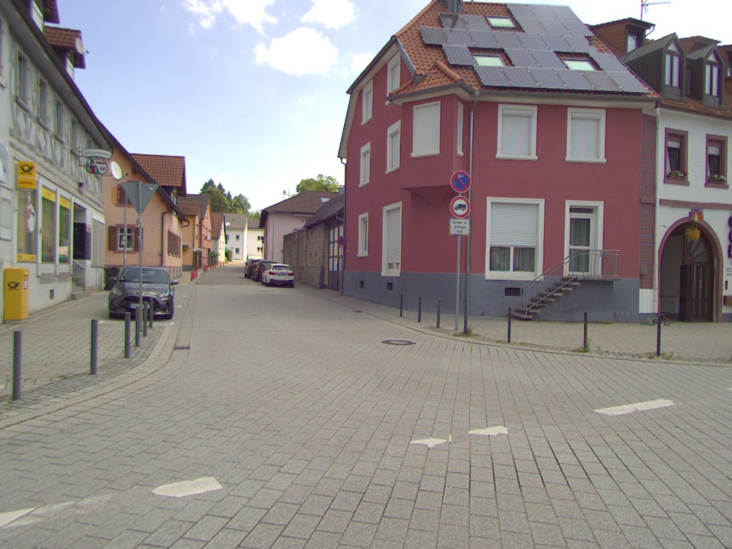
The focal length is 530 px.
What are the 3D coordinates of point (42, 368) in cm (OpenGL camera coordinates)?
(-457, -128, -726)

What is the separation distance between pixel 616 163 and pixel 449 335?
10955 mm

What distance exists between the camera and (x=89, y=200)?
2296 cm

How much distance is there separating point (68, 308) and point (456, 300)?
12578 millimetres

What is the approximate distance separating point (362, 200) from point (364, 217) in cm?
96

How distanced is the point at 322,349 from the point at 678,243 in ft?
65.2

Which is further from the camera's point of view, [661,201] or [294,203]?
[294,203]

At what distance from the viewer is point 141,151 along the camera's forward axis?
38.5 m

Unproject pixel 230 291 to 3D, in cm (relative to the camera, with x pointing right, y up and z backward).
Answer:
(-656, -80, -2523)

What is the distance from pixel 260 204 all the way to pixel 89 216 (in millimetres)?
38394

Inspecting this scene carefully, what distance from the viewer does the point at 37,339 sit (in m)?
9.88

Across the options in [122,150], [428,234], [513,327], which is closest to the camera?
[513,327]

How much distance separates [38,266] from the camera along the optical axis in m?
15.3

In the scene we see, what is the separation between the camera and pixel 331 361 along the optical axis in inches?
345

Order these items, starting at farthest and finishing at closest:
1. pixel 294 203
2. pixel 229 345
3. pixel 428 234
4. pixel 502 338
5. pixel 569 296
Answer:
pixel 294 203, pixel 428 234, pixel 569 296, pixel 502 338, pixel 229 345

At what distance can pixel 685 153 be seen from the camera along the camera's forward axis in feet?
68.5

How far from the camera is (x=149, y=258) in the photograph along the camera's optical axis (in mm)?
33445

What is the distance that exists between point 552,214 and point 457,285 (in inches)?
167

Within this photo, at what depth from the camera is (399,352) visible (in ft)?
32.6

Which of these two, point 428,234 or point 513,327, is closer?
point 513,327

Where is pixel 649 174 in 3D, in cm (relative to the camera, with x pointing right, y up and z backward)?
(1046, 354, -1994)

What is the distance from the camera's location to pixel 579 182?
19.5 meters

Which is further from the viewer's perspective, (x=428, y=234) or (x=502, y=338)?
(x=428, y=234)
